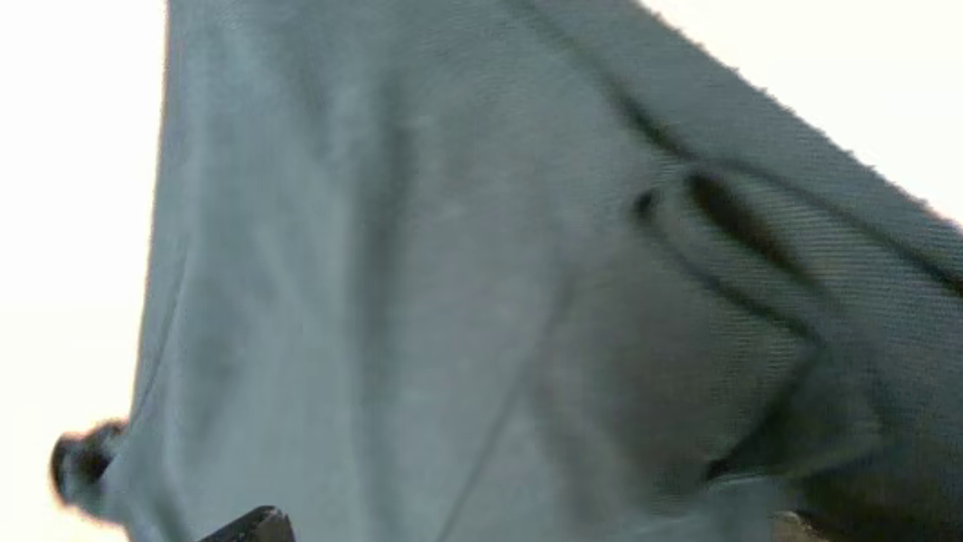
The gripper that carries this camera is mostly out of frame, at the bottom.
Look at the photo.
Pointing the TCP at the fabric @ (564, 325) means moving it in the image up.
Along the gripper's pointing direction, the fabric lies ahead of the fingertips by 6 cm.
